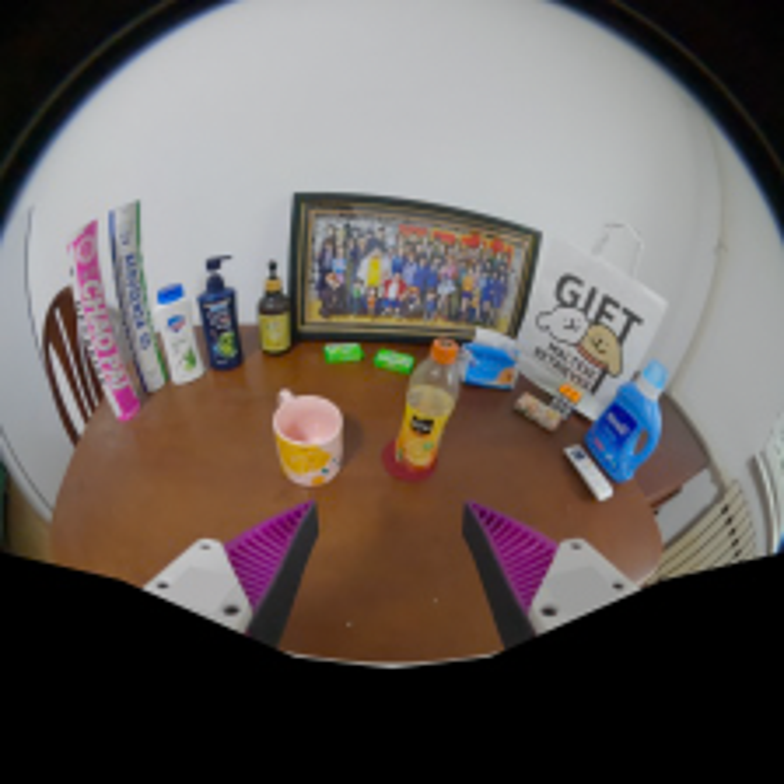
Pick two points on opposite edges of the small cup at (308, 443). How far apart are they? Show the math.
Physical size ≈ 12.5 cm
Edge pixels: (308, 397), (308, 484)
Size in pixels = 484 - 397 = 87 px
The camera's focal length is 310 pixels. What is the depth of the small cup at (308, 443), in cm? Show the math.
Depth = focal length × physical size / size in pixels = 310 × 12.5 / 87 = 44.5 cm
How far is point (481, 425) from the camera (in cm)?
57.7
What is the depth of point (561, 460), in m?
0.525
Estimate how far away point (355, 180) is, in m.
0.597
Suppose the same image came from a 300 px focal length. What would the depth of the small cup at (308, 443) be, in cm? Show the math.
Depth = focal length × physical size / size in pixels = 300 × 12.5 / 87 = 43.1 cm
